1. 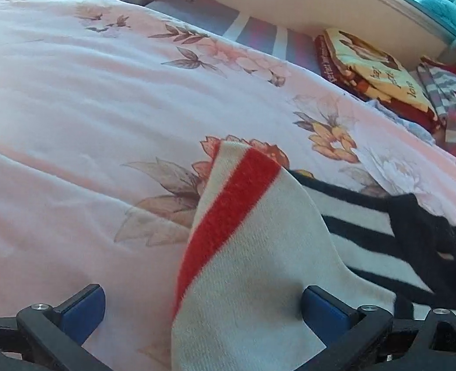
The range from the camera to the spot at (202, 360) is 0.12 metres.
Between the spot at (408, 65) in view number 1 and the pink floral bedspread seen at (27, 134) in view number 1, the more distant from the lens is the spot at (408, 65) in view number 1.
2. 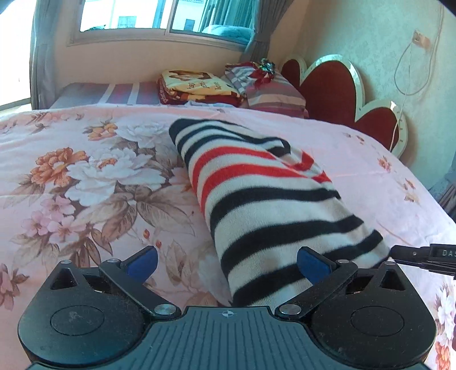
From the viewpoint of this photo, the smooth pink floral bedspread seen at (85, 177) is 0.24 metres away.
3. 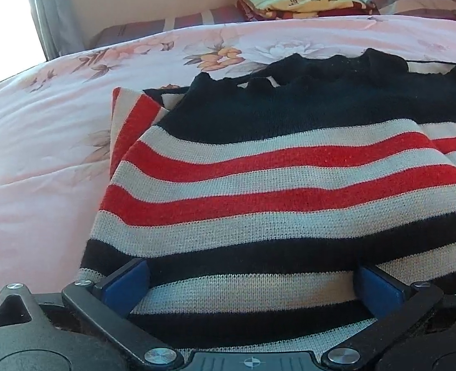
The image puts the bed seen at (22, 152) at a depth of 0.27 metres.
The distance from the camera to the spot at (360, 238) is 0.14 metres.
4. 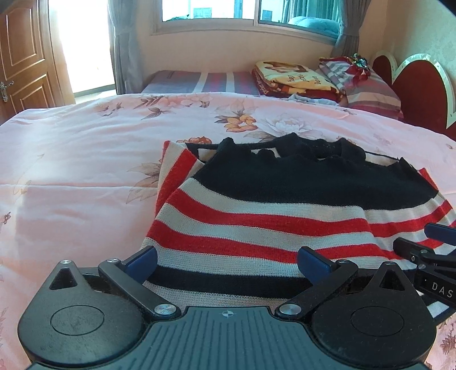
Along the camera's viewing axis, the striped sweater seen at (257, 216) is 0.19 metres out.
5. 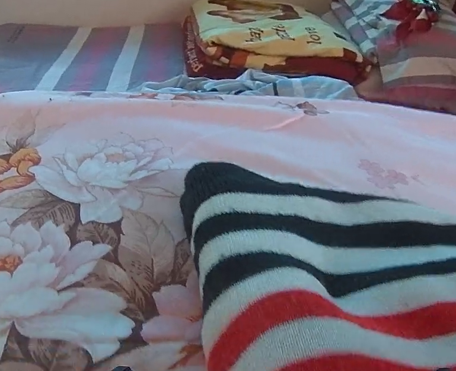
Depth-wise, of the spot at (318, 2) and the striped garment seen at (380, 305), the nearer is the striped garment seen at (380, 305).
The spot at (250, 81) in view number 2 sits 1.27 metres from the camera.
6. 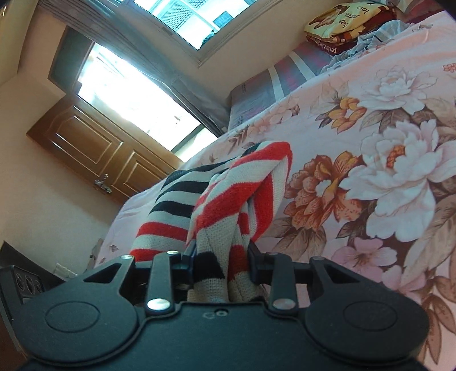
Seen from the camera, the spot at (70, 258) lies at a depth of 1.39 metres.
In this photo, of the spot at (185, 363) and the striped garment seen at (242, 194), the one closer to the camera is the spot at (185, 363).
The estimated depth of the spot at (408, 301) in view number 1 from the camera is 0.19 metres.
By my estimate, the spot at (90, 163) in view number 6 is 1.74 metres from the camera.
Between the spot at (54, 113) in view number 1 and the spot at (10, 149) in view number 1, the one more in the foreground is the spot at (10, 149) in view number 1.
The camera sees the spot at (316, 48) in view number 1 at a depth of 1.43 metres.
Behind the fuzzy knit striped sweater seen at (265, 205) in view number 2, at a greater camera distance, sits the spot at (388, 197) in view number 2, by 0.23 metres.
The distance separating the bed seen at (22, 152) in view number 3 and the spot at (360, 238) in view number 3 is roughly 0.31 metres.
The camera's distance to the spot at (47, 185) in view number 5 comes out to 0.30 metres.
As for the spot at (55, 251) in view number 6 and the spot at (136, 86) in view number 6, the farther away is the spot at (136, 86) in view number 6.
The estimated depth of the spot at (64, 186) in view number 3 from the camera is 0.23 metres.
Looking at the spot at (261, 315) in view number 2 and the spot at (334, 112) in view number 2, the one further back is the spot at (334, 112) in view number 2.
